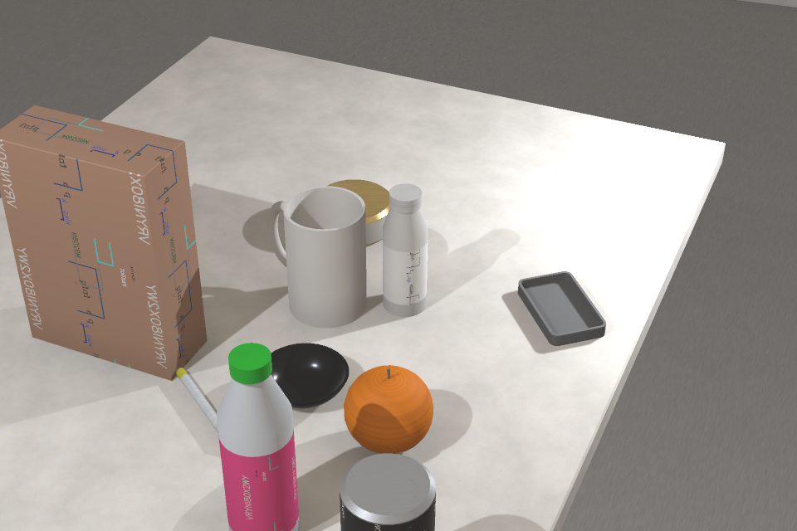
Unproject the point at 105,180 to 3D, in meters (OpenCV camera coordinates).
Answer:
(-0.239, -0.069, 1.005)

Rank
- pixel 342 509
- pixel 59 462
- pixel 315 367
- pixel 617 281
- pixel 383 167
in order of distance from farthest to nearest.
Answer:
pixel 383 167 → pixel 617 281 → pixel 315 367 → pixel 59 462 → pixel 342 509

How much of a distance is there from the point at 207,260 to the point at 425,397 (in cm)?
34.8

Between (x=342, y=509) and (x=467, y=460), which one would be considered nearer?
(x=342, y=509)

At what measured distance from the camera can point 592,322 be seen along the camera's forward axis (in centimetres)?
117.8

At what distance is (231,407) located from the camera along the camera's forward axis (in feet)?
2.878

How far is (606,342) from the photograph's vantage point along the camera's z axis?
1159mm

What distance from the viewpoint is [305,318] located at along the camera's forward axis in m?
1.174

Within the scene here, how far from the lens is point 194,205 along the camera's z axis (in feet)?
4.415

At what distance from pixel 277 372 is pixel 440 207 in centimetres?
32.3

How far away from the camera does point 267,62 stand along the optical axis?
1.623 m

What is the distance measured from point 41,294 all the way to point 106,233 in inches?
4.93

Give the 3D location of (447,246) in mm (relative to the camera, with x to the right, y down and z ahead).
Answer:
(51, -19, 1284)

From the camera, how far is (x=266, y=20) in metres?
3.534

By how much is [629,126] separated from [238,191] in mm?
479

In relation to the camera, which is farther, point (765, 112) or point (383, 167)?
point (765, 112)

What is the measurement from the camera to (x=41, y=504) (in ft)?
3.252

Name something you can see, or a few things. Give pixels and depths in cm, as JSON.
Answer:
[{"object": "tray", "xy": [561, 309], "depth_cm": 119.5}, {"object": "box", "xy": [104, 239], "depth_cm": 104.4}]
